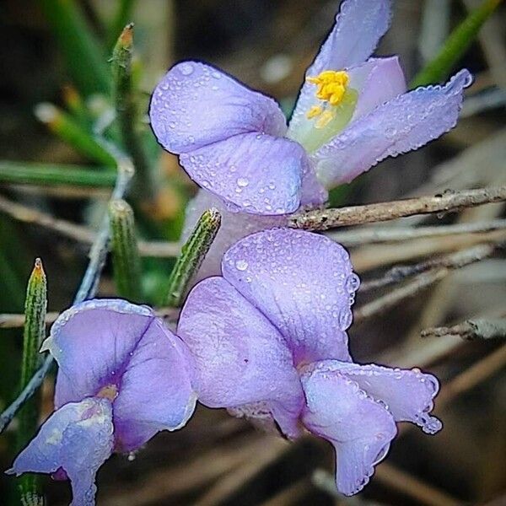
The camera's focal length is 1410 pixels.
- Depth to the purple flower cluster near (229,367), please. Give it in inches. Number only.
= 2.8
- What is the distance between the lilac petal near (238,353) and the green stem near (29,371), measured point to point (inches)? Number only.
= 0.7
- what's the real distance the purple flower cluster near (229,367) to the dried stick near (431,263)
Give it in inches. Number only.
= 0.9
